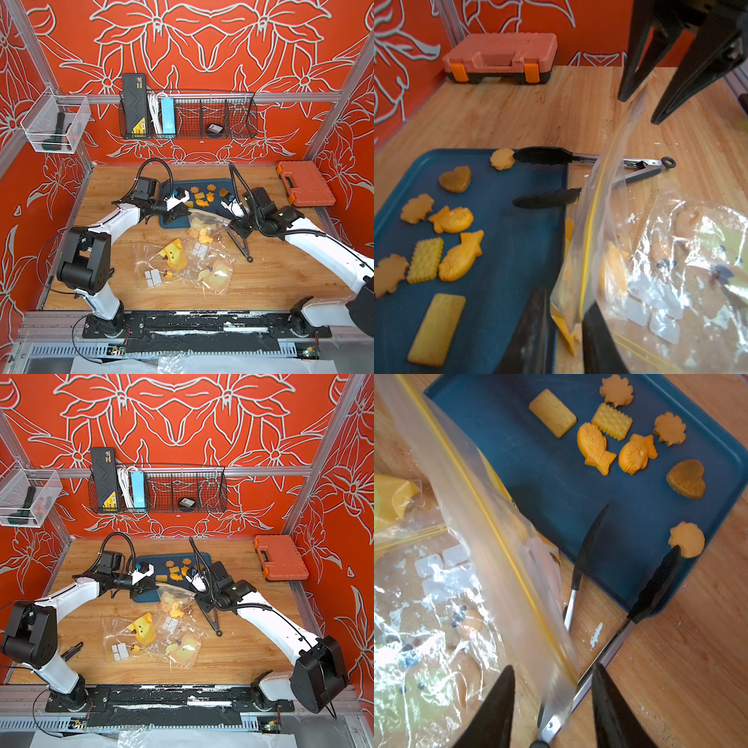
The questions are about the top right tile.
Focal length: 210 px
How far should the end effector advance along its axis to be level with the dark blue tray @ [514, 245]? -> 14.2 cm.
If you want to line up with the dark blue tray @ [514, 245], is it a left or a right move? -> Left.
